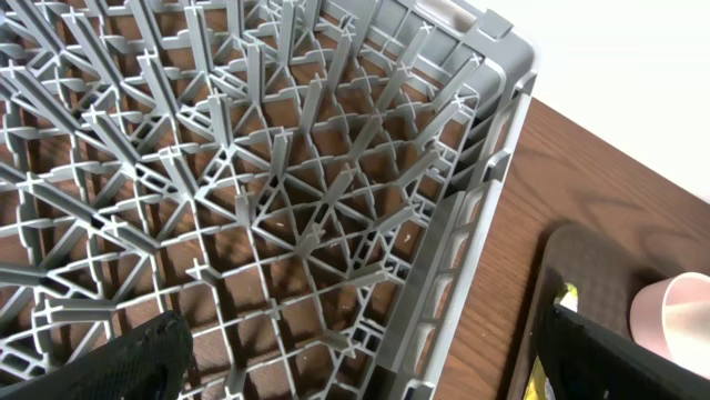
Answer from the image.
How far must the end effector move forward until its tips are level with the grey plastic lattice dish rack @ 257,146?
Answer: The grey plastic lattice dish rack @ 257,146: 24.9 cm.
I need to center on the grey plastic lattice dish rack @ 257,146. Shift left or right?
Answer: My answer: left.
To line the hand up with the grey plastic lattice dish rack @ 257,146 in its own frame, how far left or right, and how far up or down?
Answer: In the gripper's frame, pointing the fingers straight at the grey plastic lattice dish rack @ 257,146 calls for a shift of 9.2 cm to the left and 2.9 cm down.
